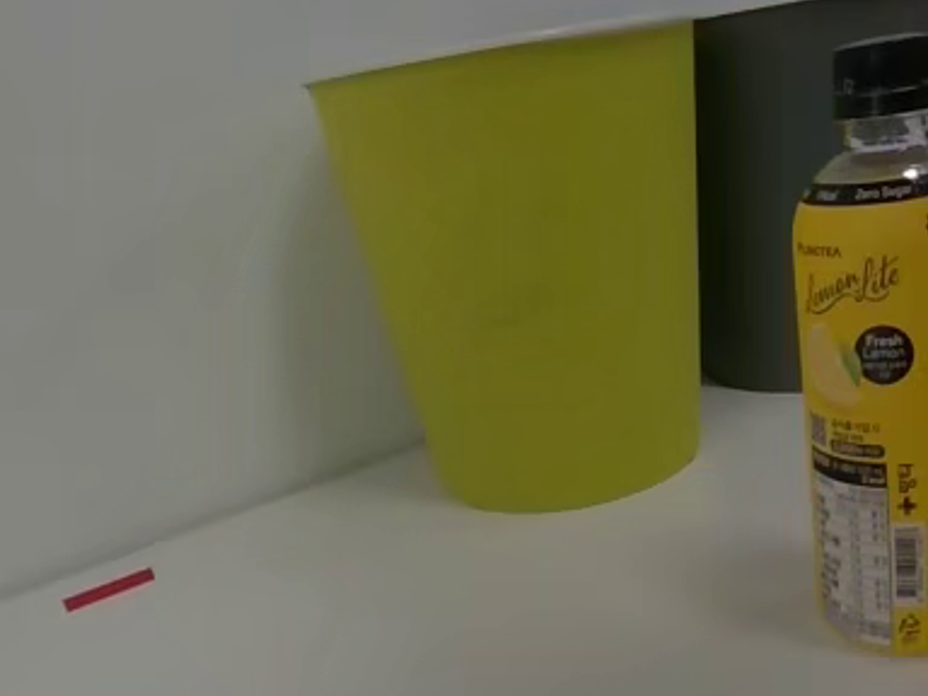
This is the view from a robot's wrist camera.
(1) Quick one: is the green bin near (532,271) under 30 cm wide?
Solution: Yes
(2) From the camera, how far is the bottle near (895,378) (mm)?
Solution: It's roughly 301 mm from the lens.
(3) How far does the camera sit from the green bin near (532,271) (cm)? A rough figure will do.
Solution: 45 cm or so.
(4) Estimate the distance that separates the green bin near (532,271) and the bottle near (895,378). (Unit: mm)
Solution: Approximately 202 mm.
